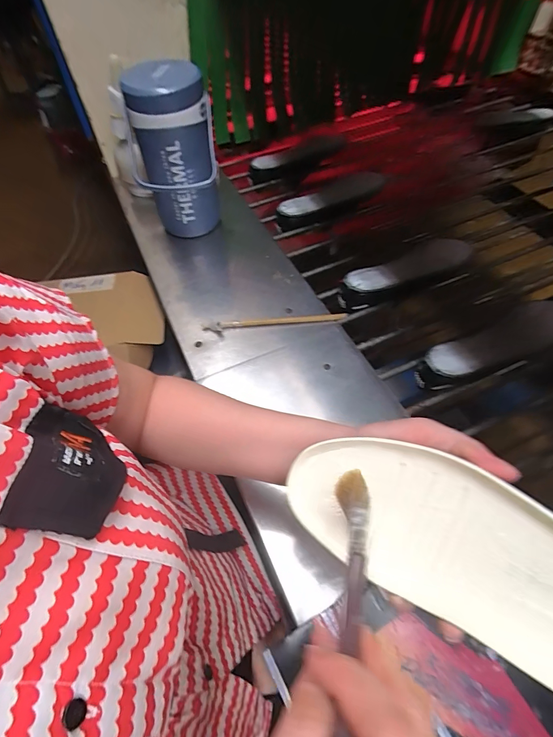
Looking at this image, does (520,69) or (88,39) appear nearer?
(88,39)

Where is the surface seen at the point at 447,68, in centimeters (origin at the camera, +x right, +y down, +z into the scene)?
(54.5, -95.7, 124.3)

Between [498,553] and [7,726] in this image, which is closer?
[7,726]

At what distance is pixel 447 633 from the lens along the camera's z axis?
0.20m

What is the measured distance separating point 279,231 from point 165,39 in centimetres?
37.1

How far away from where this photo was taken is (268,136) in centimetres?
94.4

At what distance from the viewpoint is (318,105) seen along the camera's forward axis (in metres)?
1.06

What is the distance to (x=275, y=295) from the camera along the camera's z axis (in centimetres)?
61.0

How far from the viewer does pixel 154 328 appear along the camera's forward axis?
68.9cm

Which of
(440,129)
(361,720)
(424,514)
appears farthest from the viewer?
(440,129)

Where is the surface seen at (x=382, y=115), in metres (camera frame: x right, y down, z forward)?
(0.308, -0.739, 1.120)

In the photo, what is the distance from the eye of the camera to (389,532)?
24.1cm

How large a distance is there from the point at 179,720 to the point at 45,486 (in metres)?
0.21

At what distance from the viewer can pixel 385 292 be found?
646 millimetres

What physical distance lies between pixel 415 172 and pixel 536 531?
106.3cm

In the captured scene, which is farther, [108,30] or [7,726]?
[108,30]

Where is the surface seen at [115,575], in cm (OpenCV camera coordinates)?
(-8.4, 10.9, 18.1)

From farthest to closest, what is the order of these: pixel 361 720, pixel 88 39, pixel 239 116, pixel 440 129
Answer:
pixel 440 129 → pixel 239 116 → pixel 88 39 → pixel 361 720

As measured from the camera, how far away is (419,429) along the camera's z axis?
251 millimetres

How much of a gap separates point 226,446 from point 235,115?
3.001 feet

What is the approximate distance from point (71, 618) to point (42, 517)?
4.9 centimetres

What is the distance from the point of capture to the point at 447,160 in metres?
1.02

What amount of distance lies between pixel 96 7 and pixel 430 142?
81.9 centimetres
